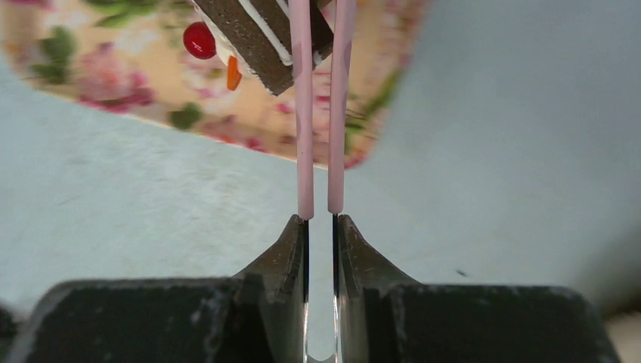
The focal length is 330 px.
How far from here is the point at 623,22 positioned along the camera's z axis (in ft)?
0.660

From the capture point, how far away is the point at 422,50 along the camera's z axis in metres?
0.201

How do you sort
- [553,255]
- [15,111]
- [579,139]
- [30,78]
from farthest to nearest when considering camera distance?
[553,255] → [579,139] → [15,111] → [30,78]

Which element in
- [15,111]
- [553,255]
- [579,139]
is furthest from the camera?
[553,255]

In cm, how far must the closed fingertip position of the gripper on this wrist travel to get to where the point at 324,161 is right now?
6.8

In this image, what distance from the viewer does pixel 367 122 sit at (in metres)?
0.208

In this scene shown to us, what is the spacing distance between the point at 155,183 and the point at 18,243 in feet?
0.383

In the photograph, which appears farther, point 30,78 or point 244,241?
point 244,241

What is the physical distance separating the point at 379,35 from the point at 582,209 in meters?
0.213

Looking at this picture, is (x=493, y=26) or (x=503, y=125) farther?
(x=503, y=125)

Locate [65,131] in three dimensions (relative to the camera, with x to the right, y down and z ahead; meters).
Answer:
(-0.166, -0.033, 0.207)

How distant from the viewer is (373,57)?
0.649ft

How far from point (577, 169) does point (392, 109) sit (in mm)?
152

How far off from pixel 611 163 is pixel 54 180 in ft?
1.311

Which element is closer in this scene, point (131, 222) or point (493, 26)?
point (493, 26)

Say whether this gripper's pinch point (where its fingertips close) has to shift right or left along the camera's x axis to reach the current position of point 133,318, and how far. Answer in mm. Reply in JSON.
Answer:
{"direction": "left", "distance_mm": 18}

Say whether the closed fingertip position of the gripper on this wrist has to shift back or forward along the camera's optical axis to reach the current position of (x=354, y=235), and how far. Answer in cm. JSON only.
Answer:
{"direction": "back", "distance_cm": 3.6}

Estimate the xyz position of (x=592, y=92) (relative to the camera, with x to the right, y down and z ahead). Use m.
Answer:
(0.182, -0.061, 0.218)

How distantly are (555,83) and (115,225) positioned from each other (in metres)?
0.322

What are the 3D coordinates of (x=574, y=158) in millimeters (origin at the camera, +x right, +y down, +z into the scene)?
(184, -17, 236)

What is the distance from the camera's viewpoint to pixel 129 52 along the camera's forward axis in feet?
0.618

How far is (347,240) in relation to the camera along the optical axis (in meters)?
0.106

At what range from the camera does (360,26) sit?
0.623ft

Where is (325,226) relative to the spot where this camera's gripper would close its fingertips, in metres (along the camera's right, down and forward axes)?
(0.002, 0.016, 0.097)

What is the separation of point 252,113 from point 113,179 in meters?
0.110

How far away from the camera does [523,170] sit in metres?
0.238

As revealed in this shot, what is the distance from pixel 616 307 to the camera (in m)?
0.299
